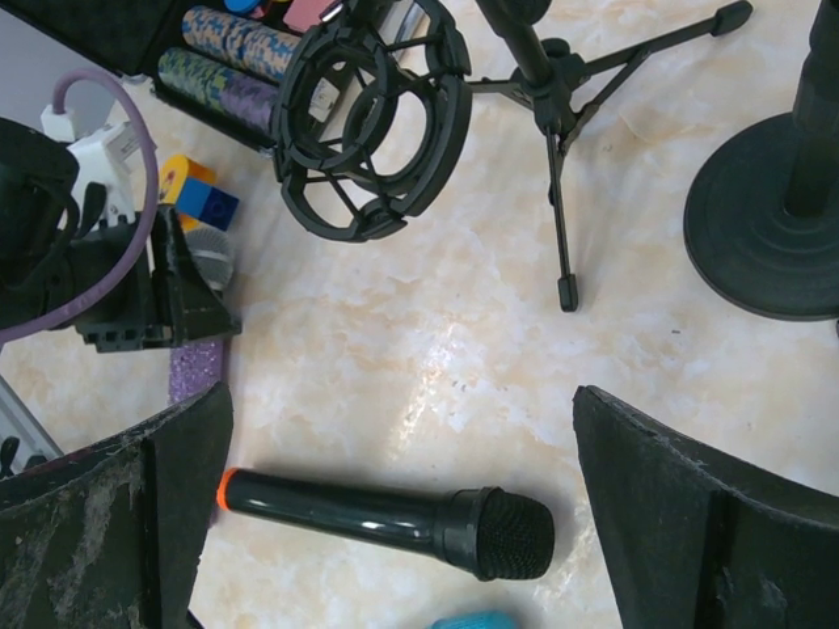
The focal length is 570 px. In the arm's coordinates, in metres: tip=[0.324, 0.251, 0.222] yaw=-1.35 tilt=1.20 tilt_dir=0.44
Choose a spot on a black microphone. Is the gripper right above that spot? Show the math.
Black microphone: pixel (484, 530)
Going straight down, the gripper lands at: (579, 439)
Error right in the picture ≈ -0.043 m
Error up in the picture ≈ -0.048 m
Picture right, in the arm's axes = (cos(yaw), sin(yaw)) = (cos(-1.35), sin(-1.35)) = (0.219, -0.976)
Picture up, in the arm's axes = (-sin(yaw), cos(yaw)) = (0.976, 0.219)
Move = error right × picture right + error up × picture up = -0.043 × (0.219, -0.976) + (-0.048) × (0.976, 0.219) = (-0.056, 0.031) m
Goal = tip + move = (0.324, 0.251) + (-0.056, 0.031) = (0.268, 0.282) m
Distance to move = √((-0.056)² + 0.031²) = 0.064 m
Lined up (within 0.02 m)? 0.064 ≥ 0.02, so no
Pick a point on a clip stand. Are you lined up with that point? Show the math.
Clip stand: pixel (816, 202)
Going straight down, the gripper lands at: (579, 439)
Error right in the picture ≈ 0.126 m
Error up in the picture ≈ 0.102 m
Picture right, in the arm's axes = (cos(yaw), sin(yaw)) = (cos(-1.35), sin(-1.35)) = (0.219, -0.976)
Picture up, in the arm's axes = (-sin(yaw), cos(yaw)) = (0.976, 0.219)
Move = error right × picture right + error up × picture up = 0.126 × (0.219, -0.976) + 0.102 × (0.976, 0.219) = (0.127, -0.101) m
Goal = tip + move = (0.324, 0.251) + (0.127, -0.101) = (0.451, 0.150) m
Distance to move = √(0.127² + (-0.101)²) = 0.162 m
Lined up (within 0.02 m)? 0.162 ≥ 0.02, so no
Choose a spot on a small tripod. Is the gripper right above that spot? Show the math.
Small tripod: pixel (553, 71)
Going straight down, the gripper lands at: (579, 439)
Error right in the picture ≈ 0.019 m (measured in the arm's xy plane; from this camera angle, the point appears left of the landing spot)
Error up in the picture ≈ 0.183 m
Picture right, in the arm's axes = (cos(yaw), sin(yaw)) = (cos(-1.35), sin(-1.35)) = (0.219, -0.976)
Picture up, in the arm's axes = (-sin(yaw), cos(yaw)) = (0.976, 0.219)
Move = error right × picture right + error up × picture up = 0.019 × (0.219, -0.976) + 0.183 × (0.976, 0.219) = (0.183, 0.022) m
Goal = tip + move = (0.324, 0.251) + (0.183, 0.022) = (0.507, 0.273) m
Distance to move = √(0.183² + 0.022²) = 0.184 m
Lined up (within 0.02 m)? 0.184 ≥ 0.02, so no
